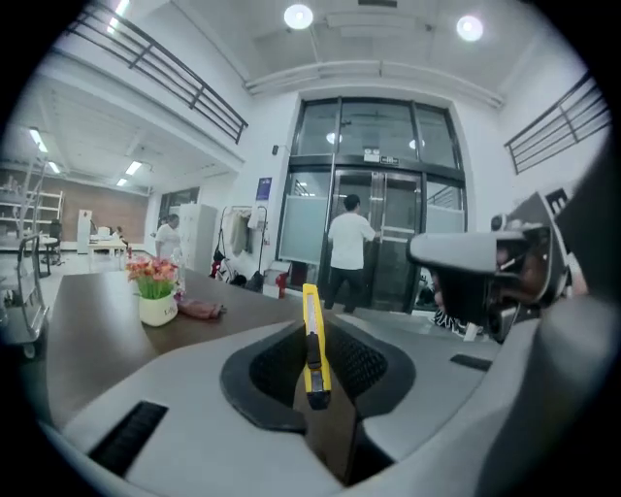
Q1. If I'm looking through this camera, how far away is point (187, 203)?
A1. 3.12 m.

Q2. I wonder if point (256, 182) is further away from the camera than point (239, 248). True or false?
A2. True.

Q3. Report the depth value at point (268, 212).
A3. 2.45 m.

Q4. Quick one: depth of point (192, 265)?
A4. 2.37 m.

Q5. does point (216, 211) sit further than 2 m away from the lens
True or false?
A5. True.

